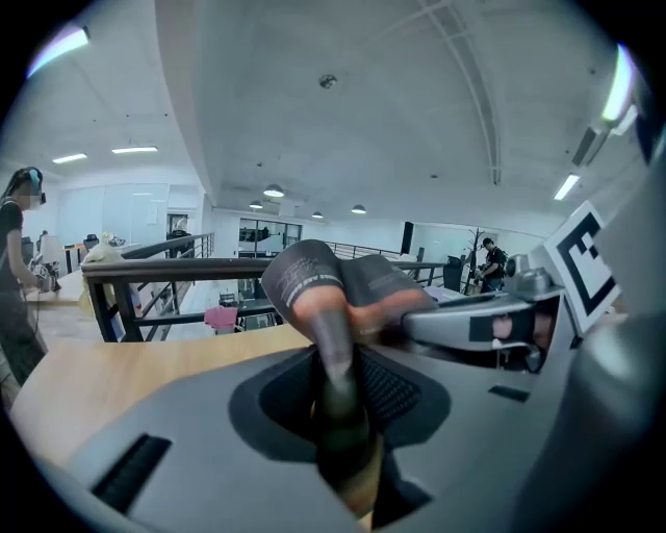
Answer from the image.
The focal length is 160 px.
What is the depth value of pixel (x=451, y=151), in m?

2.559 m.

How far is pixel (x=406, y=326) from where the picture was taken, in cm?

13.6 cm.

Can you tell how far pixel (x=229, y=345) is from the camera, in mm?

430 mm.

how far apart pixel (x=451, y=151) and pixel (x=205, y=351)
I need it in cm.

472.2 cm.

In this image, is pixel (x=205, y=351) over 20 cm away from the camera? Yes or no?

Yes.

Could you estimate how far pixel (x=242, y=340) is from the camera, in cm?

46.9 cm.

